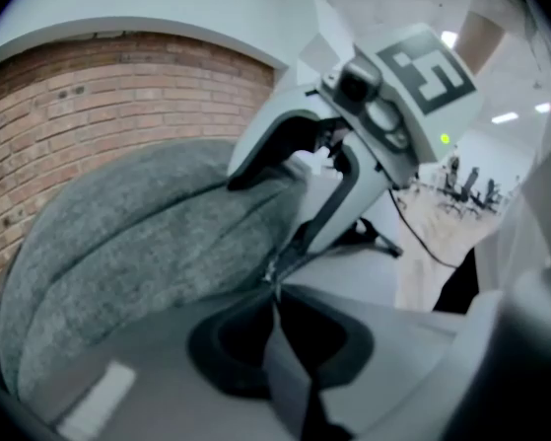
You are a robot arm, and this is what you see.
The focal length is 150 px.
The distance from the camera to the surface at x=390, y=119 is 0.087m.
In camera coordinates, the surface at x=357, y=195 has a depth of 0.110m.
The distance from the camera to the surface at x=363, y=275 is 0.163m.
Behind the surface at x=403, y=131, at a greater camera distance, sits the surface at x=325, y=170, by 1.380m.
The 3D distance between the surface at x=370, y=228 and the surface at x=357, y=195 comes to 0.143m.
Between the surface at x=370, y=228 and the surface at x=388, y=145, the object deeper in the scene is the surface at x=370, y=228.
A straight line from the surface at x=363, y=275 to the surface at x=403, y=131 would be 0.159m long.
